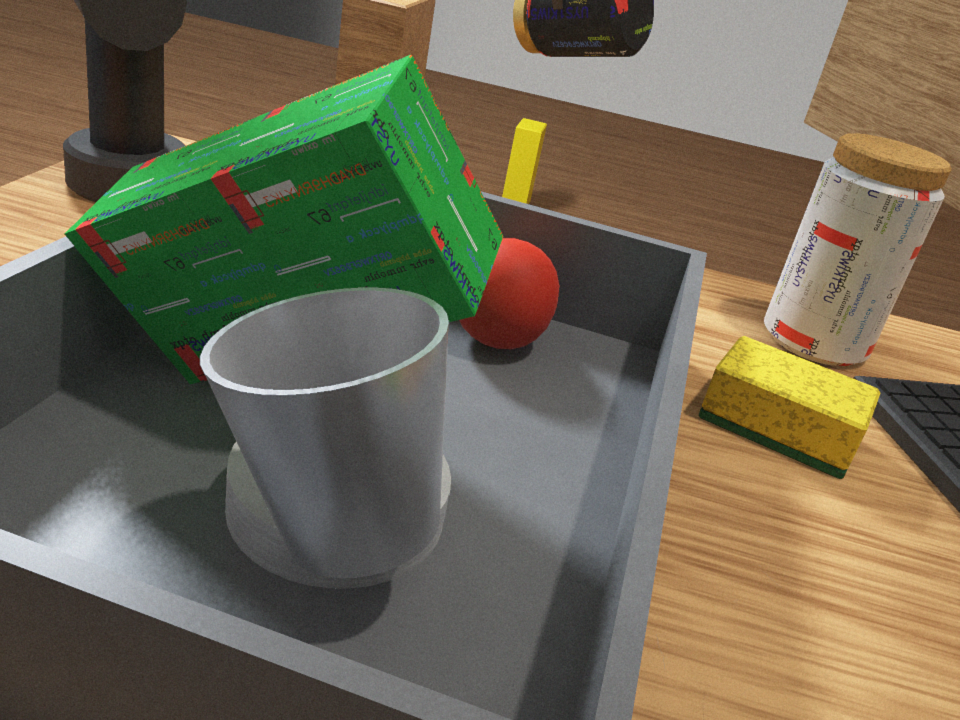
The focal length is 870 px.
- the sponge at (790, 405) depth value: 491mm
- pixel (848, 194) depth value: 566mm
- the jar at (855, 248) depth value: 573mm
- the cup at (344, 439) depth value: 274mm
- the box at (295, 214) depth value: 365mm
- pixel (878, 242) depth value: 567mm
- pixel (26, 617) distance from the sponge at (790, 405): 393mm
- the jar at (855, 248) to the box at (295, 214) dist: 387mm
